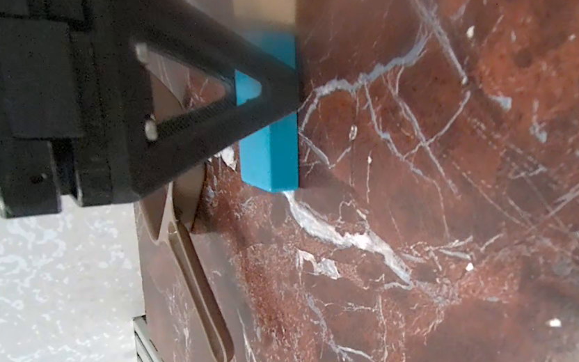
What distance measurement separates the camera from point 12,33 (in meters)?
0.137

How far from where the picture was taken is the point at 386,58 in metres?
0.160

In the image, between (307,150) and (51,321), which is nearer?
(307,150)

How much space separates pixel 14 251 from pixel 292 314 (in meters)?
0.385

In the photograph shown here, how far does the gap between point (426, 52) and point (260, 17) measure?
0.266ft

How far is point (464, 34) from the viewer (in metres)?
0.130

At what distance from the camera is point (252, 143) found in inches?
8.73

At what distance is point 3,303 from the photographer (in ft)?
1.736

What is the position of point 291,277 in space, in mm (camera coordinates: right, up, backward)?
(2, -45, -235)

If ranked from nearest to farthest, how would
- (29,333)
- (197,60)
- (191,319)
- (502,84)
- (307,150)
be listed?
(502,84), (197,60), (307,150), (191,319), (29,333)

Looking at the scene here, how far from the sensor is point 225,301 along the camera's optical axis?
321mm

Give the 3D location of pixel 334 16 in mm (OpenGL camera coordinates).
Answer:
(18, 55, -184)

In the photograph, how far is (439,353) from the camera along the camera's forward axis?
0.147 metres

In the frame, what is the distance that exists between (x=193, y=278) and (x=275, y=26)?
15.4cm

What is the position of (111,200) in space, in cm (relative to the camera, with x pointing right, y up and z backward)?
(-5.1, -0.7, -16.0)

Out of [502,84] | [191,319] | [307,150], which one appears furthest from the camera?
[191,319]

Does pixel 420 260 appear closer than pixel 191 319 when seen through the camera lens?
Yes

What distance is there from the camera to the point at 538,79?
110mm

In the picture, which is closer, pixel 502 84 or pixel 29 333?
pixel 502 84

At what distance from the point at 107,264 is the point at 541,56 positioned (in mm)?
532

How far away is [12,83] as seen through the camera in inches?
5.41

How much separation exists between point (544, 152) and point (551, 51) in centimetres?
2.2

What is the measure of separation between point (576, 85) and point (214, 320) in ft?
0.766
